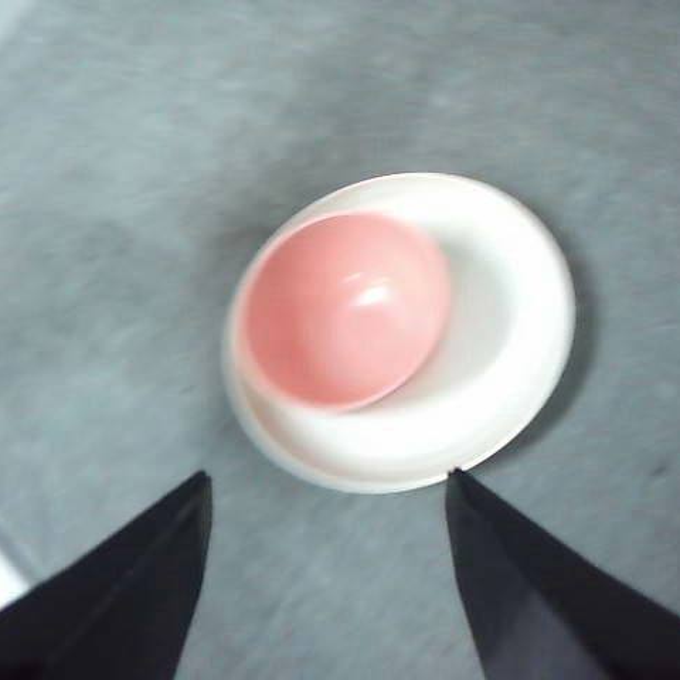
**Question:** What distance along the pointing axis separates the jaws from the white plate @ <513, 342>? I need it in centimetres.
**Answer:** The white plate @ <513, 342> lies ahead of the gripper tips, along the gripper axis, by 22.1 centimetres.

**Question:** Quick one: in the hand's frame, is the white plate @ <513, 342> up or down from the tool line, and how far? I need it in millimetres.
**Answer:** The gripper's vertical error to the white plate @ <513, 342>, expressed in its own frame, is 57 millimetres down.

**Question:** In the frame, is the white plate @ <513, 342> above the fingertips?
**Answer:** Yes.

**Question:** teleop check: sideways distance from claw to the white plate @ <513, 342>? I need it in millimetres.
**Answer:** Measured sideways from the fingers, the position of the white plate @ <513, 342> is 102 millimetres to the right.

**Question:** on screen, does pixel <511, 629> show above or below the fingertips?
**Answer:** In the 2D image, pixel <511, 629> is below the fingertips.

